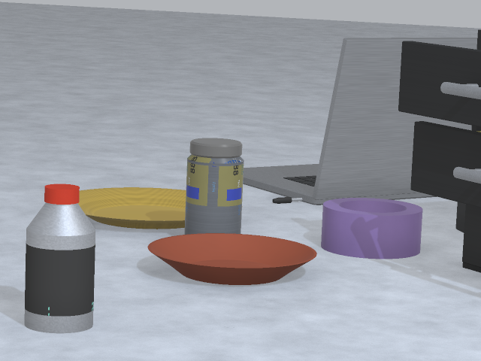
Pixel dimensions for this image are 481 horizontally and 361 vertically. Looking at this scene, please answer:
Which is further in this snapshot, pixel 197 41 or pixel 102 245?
pixel 197 41

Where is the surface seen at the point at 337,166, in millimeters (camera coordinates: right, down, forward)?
(124, -18, 2033)

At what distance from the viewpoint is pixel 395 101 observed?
2.042 meters

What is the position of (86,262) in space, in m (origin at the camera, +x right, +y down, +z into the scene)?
(-0.132, 0.070, 1.362)

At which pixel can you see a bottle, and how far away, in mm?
[60, 265], 1349 mm

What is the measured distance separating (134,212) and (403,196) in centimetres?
39.8

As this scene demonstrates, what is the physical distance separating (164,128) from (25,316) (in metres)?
1.383

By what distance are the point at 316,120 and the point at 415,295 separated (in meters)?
1.405

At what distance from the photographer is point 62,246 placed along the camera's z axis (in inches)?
53.04

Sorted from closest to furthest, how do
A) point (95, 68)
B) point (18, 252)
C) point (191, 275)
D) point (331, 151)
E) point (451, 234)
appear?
point (191, 275) → point (18, 252) → point (451, 234) → point (331, 151) → point (95, 68)

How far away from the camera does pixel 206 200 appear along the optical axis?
5.681 ft

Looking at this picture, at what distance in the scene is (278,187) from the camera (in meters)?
2.108

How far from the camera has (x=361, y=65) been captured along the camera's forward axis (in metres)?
1.989

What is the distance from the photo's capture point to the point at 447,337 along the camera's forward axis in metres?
1.401

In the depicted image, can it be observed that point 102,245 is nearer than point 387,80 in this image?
Yes

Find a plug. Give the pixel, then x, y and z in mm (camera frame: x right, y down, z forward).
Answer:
[285,200], at (59, 26, 2043)

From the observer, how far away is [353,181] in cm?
205.8

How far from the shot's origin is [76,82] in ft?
11.319

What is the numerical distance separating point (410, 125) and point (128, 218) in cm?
42.2
